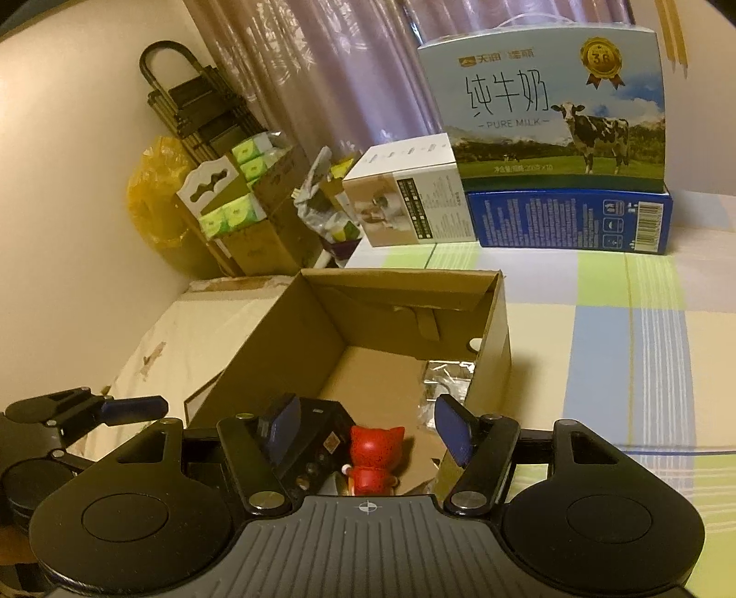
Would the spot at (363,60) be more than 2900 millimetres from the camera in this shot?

no

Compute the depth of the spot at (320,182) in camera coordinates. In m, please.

Estimated at 1.067 metres.

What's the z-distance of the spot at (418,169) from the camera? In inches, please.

I'd say 16.9 inches.

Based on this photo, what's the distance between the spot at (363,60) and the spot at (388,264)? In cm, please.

That's roughly 118.5 centimetres.

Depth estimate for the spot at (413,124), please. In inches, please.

52.7 inches from the camera.

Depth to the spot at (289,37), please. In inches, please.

Close to 45.1 inches.

